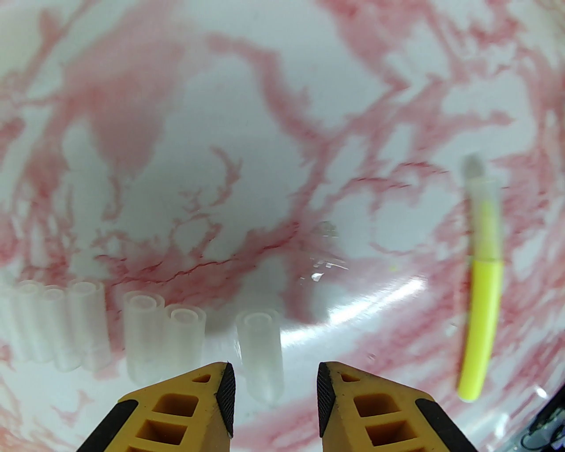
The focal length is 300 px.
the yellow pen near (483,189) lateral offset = right: 10 centimeters
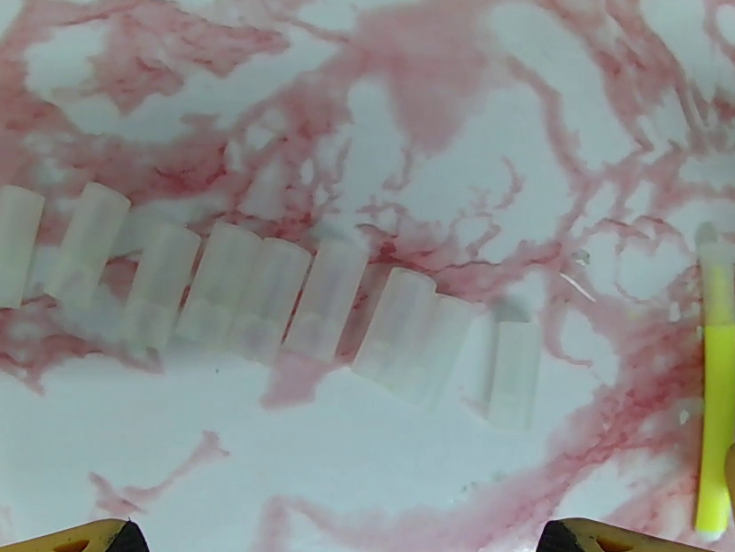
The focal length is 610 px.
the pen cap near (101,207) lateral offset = left: 6 centimeters
